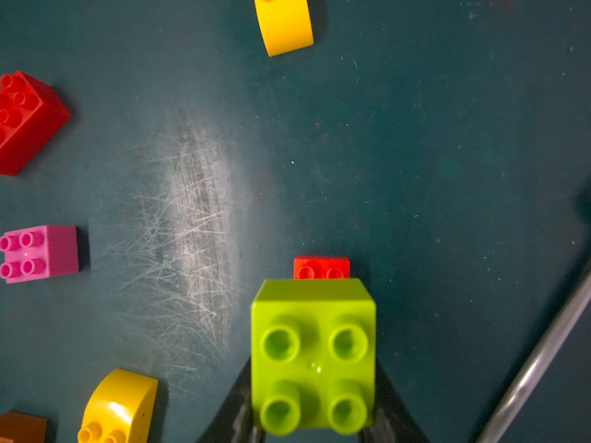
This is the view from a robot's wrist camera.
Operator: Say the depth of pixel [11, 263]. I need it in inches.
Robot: Depth: 6.7 inches.
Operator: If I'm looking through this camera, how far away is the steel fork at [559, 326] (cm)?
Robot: It's about 13.5 centimeters away.
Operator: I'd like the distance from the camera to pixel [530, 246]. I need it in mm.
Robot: Approximately 143 millimeters.
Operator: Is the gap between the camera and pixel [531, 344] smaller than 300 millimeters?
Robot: Yep
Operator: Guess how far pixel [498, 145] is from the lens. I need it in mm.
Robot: Depth: 148 millimeters.
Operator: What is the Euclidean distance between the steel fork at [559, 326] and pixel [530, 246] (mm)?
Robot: I get 43 millimeters.
